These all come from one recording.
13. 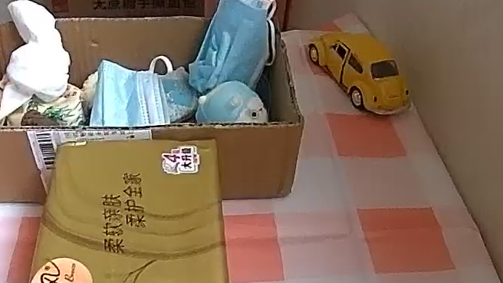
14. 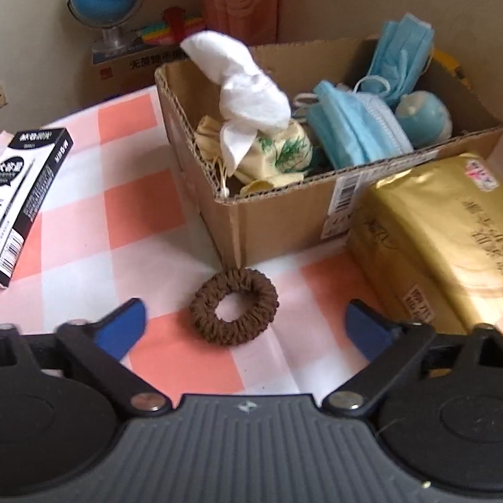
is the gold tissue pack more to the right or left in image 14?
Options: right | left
right
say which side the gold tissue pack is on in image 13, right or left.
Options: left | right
left
